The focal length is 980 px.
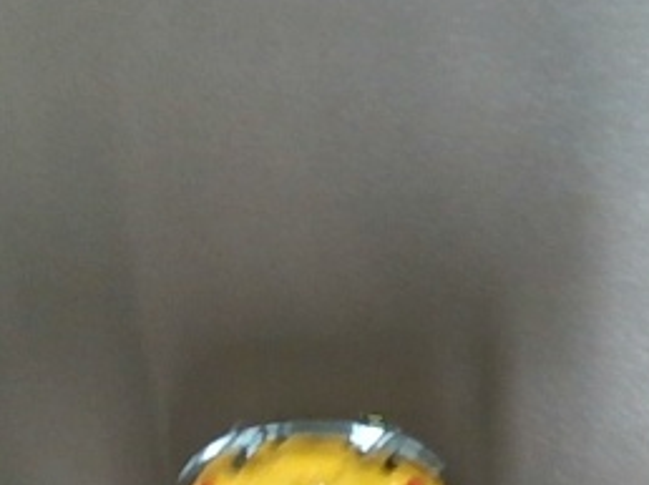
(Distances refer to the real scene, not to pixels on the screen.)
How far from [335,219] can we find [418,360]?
26mm

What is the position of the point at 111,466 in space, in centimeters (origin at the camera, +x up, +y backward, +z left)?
(-3.8, -16.4, 3.6)

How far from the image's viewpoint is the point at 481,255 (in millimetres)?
156

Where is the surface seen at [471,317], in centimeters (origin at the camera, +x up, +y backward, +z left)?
(-1.2, -15.6, -2.4)

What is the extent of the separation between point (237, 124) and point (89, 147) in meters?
0.025

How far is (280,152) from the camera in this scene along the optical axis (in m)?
0.160

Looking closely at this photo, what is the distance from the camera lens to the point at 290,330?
160 mm

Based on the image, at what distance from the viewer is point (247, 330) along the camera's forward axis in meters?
0.161

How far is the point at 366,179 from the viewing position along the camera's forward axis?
158 mm

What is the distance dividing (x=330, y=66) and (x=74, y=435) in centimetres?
7.5

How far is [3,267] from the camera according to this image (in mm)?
166

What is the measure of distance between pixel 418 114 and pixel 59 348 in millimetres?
71

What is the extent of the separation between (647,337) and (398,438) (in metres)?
0.043

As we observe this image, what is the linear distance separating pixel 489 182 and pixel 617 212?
21 millimetres

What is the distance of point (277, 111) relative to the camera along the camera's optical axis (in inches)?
6.29

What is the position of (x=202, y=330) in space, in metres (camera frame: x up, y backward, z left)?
(-0.015, -0.162, 0.020)

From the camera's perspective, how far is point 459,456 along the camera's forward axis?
157mm

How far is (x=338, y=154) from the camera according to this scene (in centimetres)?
15.9
